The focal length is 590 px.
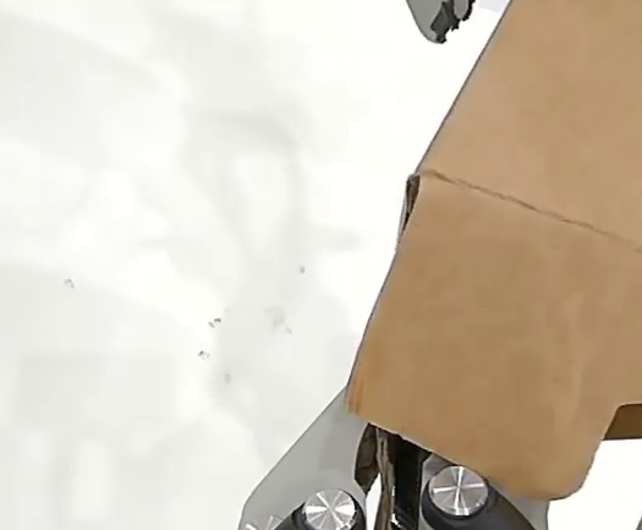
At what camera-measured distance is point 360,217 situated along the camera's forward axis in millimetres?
408

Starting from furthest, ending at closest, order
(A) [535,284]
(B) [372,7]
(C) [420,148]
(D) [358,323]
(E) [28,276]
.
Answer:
(B) [372,7], (C) [420,148], (D) [358,323], (E) [28,276], (A) [535,284]

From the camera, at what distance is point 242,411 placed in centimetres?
30.8

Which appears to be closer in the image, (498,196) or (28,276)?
(498,196)

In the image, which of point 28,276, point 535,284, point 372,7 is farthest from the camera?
point 372,7

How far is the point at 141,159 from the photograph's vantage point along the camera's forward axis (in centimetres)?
38.2

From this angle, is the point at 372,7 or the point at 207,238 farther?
the point at 372,7

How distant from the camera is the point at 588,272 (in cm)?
9.0

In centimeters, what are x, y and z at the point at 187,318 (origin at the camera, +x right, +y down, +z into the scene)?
(-7.6, 3.3, 33.0)

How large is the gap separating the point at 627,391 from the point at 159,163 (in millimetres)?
342

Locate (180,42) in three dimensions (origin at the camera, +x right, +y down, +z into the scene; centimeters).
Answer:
(-10.1, -14.7, 44.8)

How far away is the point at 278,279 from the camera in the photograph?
361 millimetres

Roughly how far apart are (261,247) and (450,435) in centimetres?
28.9

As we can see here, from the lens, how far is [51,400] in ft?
0.94

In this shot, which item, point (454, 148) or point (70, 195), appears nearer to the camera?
point (454, 148)

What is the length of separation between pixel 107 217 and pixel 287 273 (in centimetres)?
10.1

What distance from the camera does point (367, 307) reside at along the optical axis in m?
0.37

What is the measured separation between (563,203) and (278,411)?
245mm

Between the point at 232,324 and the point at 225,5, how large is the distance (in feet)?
0.90

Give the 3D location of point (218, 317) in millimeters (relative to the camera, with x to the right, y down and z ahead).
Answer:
(-61, 33, 336)

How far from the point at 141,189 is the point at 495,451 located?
0.32m

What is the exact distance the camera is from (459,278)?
98mm

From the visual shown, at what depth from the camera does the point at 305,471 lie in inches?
3.70
